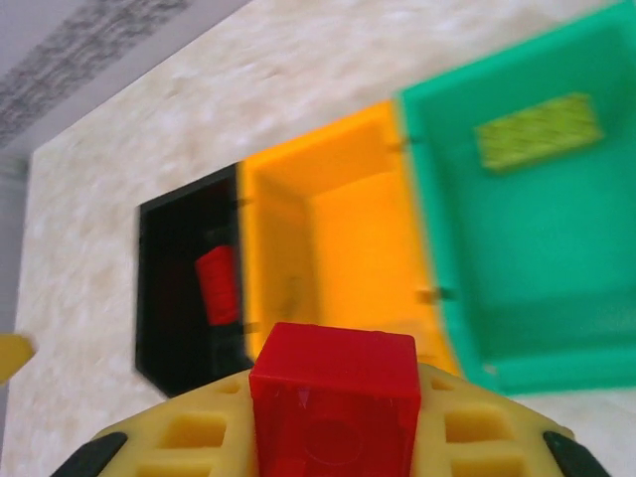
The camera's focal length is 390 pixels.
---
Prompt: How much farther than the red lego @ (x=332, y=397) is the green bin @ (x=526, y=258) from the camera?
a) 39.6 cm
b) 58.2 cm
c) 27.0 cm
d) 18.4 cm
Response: d)

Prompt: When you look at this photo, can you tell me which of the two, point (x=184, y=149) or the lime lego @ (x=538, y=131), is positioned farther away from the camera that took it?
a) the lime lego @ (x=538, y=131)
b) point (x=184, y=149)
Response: b)

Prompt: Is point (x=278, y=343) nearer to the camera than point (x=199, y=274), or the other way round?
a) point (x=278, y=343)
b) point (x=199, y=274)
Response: a)

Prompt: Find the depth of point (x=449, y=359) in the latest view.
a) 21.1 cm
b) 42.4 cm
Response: a)

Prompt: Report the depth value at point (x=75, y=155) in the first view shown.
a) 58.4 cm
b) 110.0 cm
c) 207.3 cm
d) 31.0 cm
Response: a)

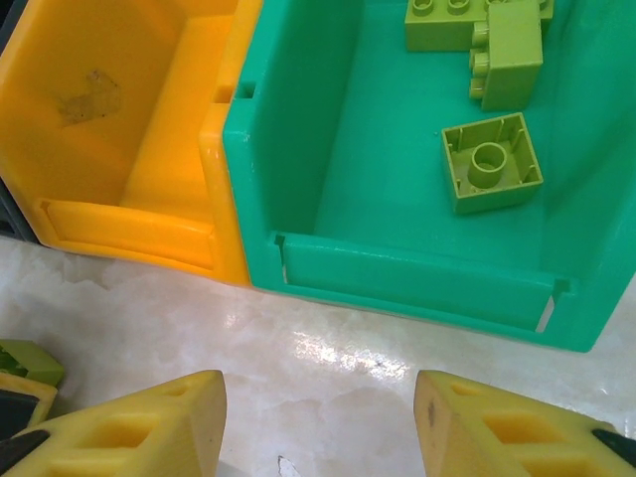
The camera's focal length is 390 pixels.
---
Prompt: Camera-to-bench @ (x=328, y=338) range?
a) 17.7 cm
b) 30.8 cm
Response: a)

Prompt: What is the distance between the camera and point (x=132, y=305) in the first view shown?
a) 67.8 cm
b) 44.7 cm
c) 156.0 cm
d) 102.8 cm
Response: b)

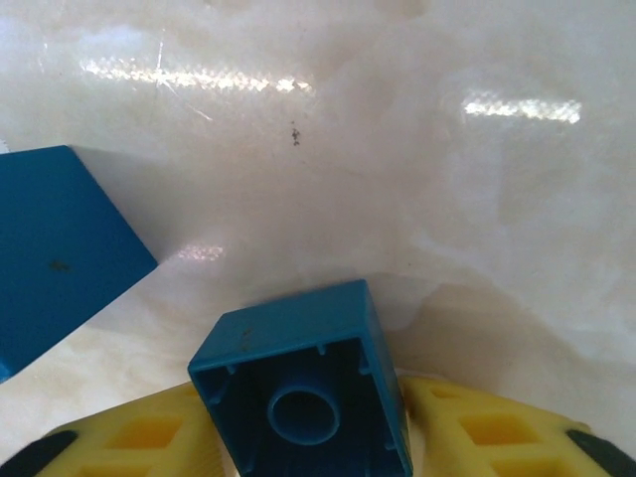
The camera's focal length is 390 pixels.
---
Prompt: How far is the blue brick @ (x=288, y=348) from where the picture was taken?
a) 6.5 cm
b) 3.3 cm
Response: a)

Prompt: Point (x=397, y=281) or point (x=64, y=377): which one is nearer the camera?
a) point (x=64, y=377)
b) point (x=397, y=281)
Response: b)

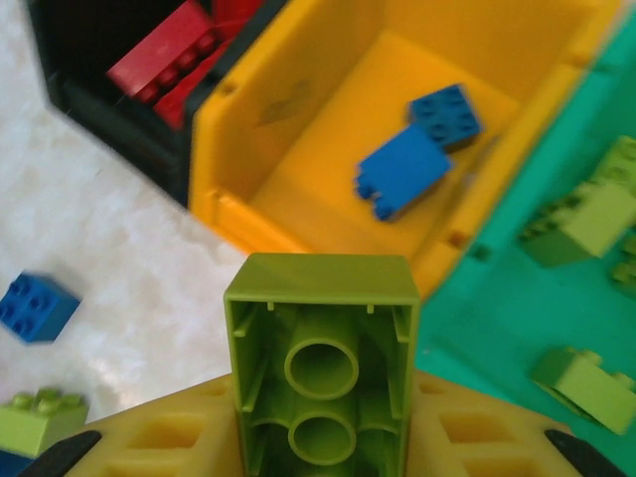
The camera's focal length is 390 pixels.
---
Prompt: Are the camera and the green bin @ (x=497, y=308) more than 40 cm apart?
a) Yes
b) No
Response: b)

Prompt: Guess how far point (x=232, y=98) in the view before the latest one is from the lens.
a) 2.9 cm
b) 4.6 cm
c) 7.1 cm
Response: c)

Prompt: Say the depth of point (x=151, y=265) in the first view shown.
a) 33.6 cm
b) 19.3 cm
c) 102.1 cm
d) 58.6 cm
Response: a)

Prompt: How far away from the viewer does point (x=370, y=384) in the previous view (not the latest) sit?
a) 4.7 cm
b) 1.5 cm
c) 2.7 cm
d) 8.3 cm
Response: d)

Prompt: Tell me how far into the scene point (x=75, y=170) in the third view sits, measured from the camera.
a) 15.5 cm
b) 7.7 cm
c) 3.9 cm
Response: b)

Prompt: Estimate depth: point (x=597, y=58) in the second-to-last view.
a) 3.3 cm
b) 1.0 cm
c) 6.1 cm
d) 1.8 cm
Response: c)

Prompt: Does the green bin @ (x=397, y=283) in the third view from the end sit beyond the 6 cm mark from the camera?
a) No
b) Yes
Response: b)

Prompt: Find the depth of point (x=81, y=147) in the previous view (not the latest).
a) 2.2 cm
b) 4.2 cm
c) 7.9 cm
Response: c)

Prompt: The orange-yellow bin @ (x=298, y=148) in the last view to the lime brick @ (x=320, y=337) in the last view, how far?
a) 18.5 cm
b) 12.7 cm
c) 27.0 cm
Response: a)

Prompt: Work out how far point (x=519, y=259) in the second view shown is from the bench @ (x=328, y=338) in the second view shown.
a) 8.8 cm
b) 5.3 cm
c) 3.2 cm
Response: a)

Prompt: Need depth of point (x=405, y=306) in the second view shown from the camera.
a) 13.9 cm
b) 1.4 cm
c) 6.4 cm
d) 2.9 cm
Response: a)

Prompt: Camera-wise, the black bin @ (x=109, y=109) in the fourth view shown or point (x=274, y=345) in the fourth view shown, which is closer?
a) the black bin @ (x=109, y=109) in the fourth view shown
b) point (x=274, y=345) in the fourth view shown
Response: b)

